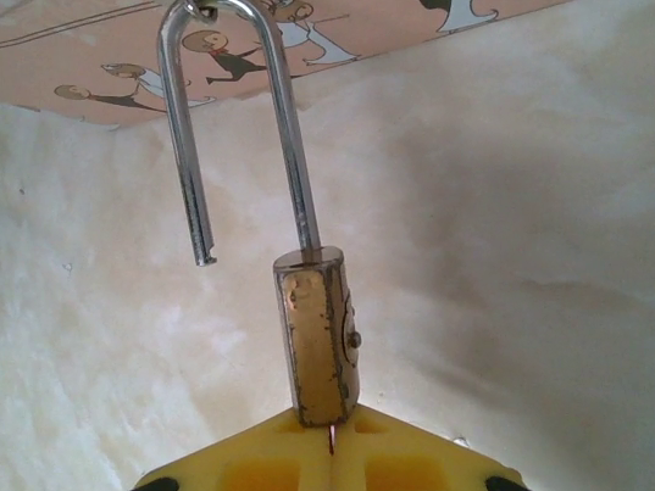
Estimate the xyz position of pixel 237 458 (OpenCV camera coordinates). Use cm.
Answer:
(-1.3, 3.1, 7.0)

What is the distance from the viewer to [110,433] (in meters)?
0.189

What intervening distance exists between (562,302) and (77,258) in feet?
0.621

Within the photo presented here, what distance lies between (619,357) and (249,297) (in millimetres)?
102

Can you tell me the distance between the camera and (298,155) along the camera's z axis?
0.093 metres

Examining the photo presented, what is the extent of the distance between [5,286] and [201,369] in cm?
14.2

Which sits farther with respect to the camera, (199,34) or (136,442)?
(136,442)

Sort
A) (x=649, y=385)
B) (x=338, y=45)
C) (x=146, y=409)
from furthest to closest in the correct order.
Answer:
(x=146, y=409)
(x=338, y=45)
(x=649, y=385)

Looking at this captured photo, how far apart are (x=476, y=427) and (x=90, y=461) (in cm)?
16.2

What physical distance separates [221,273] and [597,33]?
12.3cm

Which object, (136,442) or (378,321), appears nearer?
(378,321)

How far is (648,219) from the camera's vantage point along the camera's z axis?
3.85 inches

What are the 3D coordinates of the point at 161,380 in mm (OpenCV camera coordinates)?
(-60, 49, 174)

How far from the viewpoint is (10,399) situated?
23.2cm

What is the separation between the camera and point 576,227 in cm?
10.5

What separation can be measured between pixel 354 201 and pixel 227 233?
4.9 cm

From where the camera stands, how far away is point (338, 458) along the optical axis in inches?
2.73

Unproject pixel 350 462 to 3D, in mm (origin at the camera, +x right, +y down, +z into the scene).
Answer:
(3, 31, 68)

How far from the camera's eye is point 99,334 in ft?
0.641

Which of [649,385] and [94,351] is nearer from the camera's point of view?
[649,385]

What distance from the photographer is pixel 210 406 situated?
16.1 cm

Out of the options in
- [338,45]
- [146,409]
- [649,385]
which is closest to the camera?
[649,385]

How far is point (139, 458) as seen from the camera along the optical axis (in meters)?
0.179
